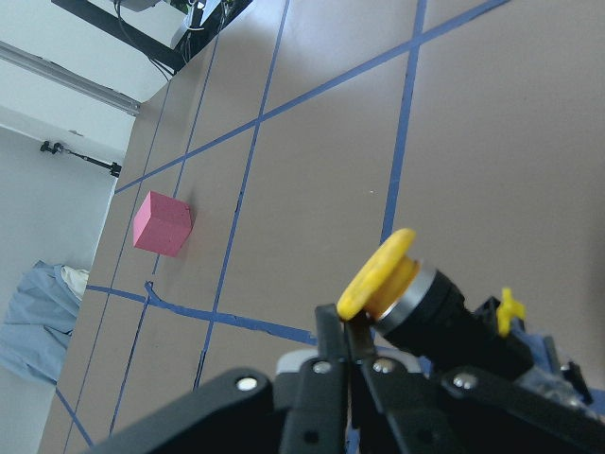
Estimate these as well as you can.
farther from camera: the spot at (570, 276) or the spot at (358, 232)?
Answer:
the spot at (358, 232)
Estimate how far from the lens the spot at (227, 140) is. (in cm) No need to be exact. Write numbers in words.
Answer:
sixty centimetres
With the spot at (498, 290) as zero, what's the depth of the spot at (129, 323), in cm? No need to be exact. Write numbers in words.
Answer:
forty-seven centimetres
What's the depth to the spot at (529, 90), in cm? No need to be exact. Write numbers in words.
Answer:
twenty-five centimetres
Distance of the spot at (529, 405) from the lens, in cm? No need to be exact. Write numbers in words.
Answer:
ten centimetres
